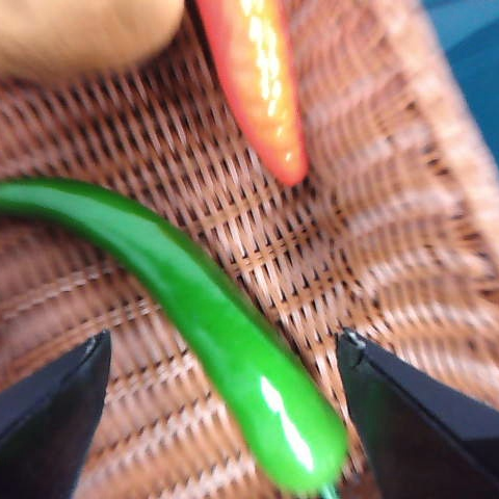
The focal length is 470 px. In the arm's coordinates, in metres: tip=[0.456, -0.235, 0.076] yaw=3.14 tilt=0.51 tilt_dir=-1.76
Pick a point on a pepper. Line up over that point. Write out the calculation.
Pepper: pixel (246, 30)
Spot straight below the gripper: (220, 342)
Offset right in the image ≈ 0.010 m
Offset up in the image ≈ 0.104 m
Image right, in the arm's axes = (cos(yaw), sin(yaw)) = (cos(3.14), sin(3.14)) = (-1.000, 0.002)
Image up, in the arm's axes = (-sin(yaw), cos(yaw)) = (-0.002, -1.000)
Move = offset right * image right + offset up * image up = 0.010 * (-1.000, 0.002) + 0.104 * (-0.002, -1.000) = (-0.010, -0.104) m
Target = tip + move = (0.456, -0.235) + (-0.010, -0.104) = (0.446, -0.339) m
Distance to move = sqrt((-0.010)^2 + (-0.104)^2) = 0.104 m
Lined up already (within 0.02 m)? 0.104 >= 0.02, so no
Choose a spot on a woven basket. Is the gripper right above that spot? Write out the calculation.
Woven basket: pixel (399, 244)
Spot straight below the gripper: (220, 342)
Offset right in the image ≈ 0.068 m
Offset up in the image ≈ 0.034 m
Image right, in the arm's axes = (cos(yaw), sin(yaw)) = (cos(3.14), sin(3.14)) = (-1.000, 0.002)
Image up, in the arm's axes = (-sin(yaw), cos(yaw)) = (-0.002, -1.000)
Move = offset right * image right + offset up * image up = 0.068 * (-1.000, 0.002) + 0.034 * (-0.002, -1.000) = (-0.068, -0.034) m
Target = tip + move = (0.456, -0.235) + (-0.068, -0.034) = (0.388, -0.269) m
Distance to move = sqrt((-0.068)^2 + (-0.034)^2) = 0.076 m
Lined up (within 0.02 m)? 0.076 >= 0.02, so no
